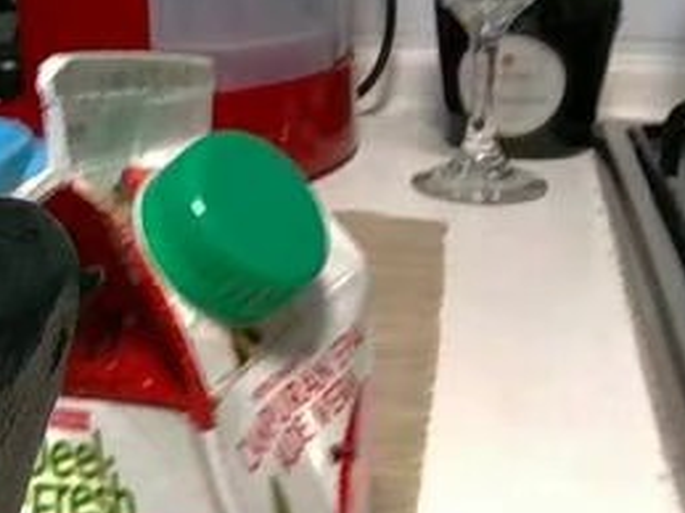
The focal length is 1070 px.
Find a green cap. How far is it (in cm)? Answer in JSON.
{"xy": [231, 215], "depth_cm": 15.3}
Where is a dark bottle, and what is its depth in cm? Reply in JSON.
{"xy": [554, 56], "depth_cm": 52.4}
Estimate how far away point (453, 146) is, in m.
0.563
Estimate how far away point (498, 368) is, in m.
0.316
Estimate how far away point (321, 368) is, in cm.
17.4
